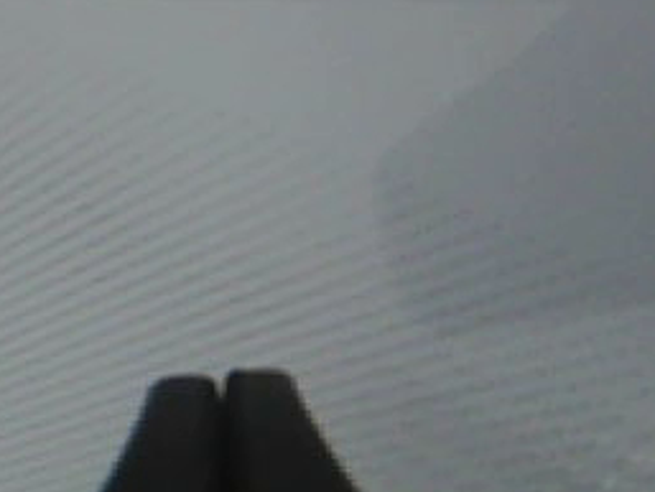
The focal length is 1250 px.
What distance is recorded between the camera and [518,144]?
11.9 cm

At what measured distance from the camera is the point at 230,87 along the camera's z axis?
0.439 ft

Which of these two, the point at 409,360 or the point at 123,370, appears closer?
the point at 409,360

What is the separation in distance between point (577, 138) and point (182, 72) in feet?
0.146

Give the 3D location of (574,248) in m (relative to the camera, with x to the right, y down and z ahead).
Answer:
(0.023, 0.000, 0.121)

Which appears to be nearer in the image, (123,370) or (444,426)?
(444,426)

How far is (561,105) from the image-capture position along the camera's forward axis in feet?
0.376

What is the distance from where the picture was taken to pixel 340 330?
14.3 cm

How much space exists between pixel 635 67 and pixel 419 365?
44 millimetres

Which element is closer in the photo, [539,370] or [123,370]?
[539,370]

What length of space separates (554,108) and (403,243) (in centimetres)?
2.4

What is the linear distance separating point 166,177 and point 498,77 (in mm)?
46

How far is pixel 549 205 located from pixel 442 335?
21 millimetres

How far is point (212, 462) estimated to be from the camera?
0.329 ft

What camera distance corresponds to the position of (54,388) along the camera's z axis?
17.9 centimetres

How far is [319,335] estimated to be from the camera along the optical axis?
14.5cm

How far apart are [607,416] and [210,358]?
0.051m

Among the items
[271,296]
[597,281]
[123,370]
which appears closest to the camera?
[597,281]

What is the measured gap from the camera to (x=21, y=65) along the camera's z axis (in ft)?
0.490

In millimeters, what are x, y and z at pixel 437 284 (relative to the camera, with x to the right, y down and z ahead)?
(11, 4, 132)

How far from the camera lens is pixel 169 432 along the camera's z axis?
0.343 feet

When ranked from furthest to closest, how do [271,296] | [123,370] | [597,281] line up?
[123,370], [271,296], [597,281]

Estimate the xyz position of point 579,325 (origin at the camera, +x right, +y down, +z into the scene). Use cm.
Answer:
(2.4, 0.8, 12.5)
